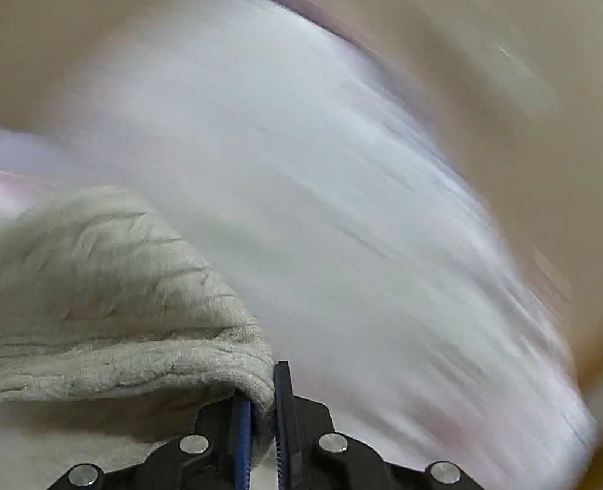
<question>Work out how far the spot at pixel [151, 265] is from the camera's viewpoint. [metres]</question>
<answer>Maybe 0.115 m.</answer>
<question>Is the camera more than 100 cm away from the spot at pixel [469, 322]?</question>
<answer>No</answer>
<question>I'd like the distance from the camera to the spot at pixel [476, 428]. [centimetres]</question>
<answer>The depth is 41.6 cm.</answer>
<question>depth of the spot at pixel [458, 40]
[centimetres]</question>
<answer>I'd say 38.6 cm.</answer>
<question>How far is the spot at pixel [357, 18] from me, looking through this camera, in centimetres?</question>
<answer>It's about 35.3 cm away.</answer>
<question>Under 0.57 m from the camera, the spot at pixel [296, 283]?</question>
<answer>Yes</answer>
